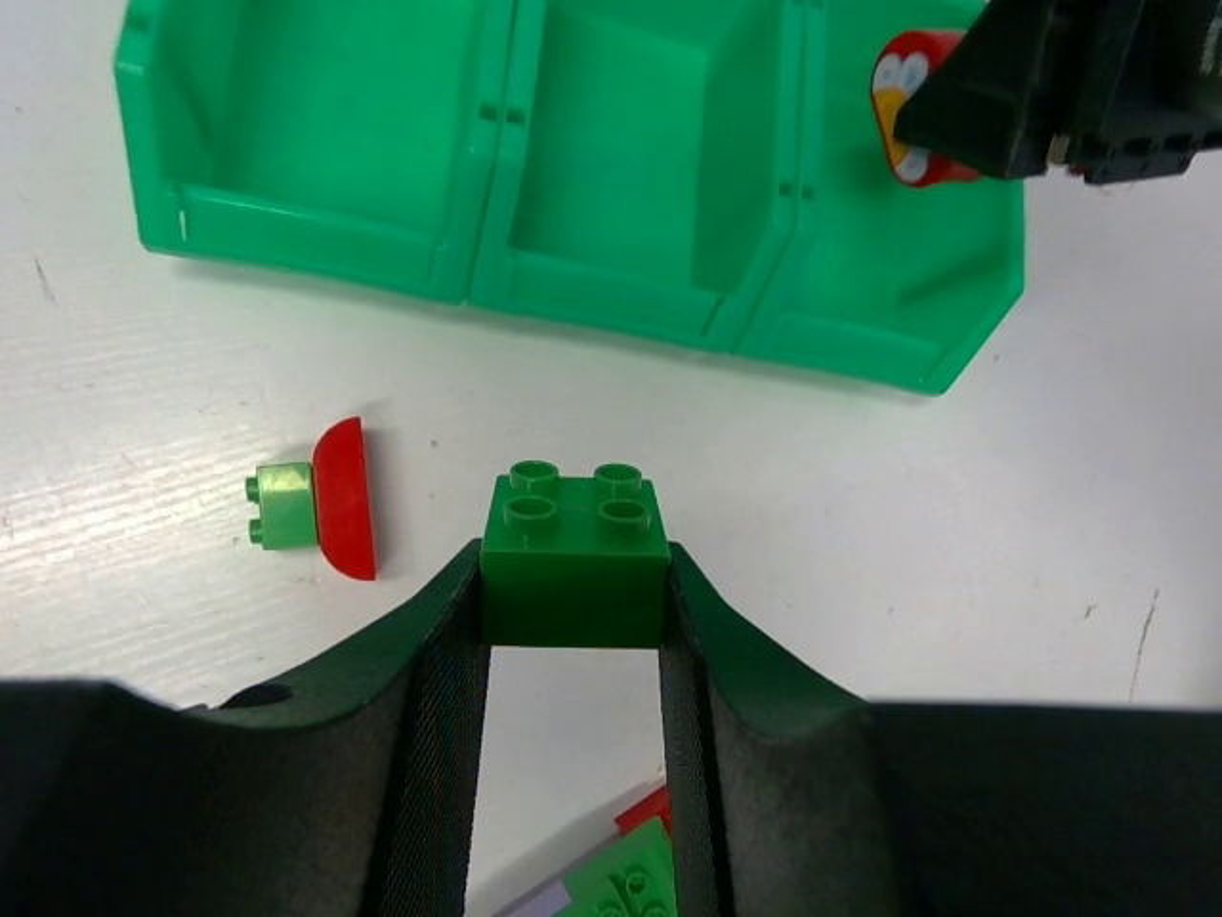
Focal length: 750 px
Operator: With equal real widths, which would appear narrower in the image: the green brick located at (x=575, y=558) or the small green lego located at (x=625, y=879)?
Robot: The small green lego
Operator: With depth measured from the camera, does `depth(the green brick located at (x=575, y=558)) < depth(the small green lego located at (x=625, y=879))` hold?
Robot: Yes
